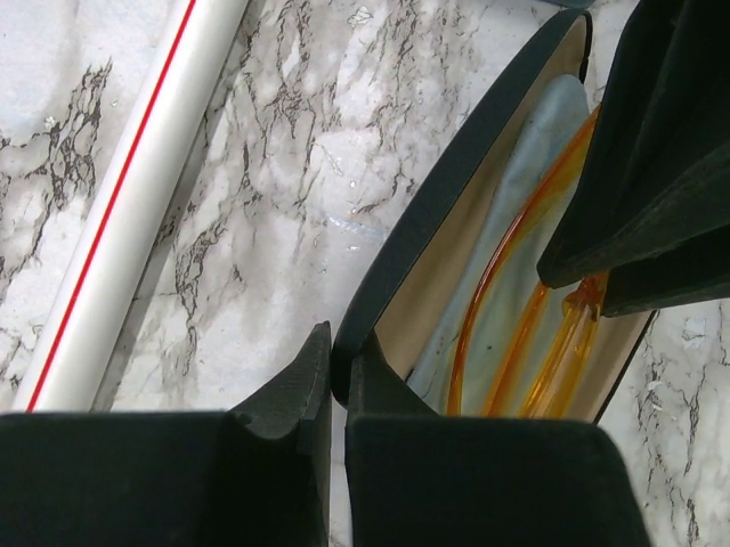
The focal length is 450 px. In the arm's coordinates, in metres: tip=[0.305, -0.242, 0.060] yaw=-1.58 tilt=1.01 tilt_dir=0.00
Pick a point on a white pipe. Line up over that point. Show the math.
White pipe: at (62, 381)
Where the gripper would land: (354, 336)
Error right in the picture ≈ -0.106 m
Error up in the picture ≈ -0.017 m
Picture right, in the arm's axes = (cos(yaw), sin(yaw)) = (cos(-1.58), sin(-1.58)) = (-0.009, -1.000)
Picture up, in the arm's axes = (-sin(yaw), cos(yaw)) = (1.000, -0.009)
Move = error right * picture right + error up * picture up = -0.106 * (-0.009, -1.000) + (-0.017) * (1.000, -0.009) = (-0.016, 0.106) m
New position = tip + move = (0.305, -0.242) + (-0.016, 0.106) = (0.289, -0.136) m
Distance to move = sqrt((-0.016)^2 + 0.106^2) = 0.107 m
Lined up before moving (within 0.02 m)? 0.107 >= 0.02, so no
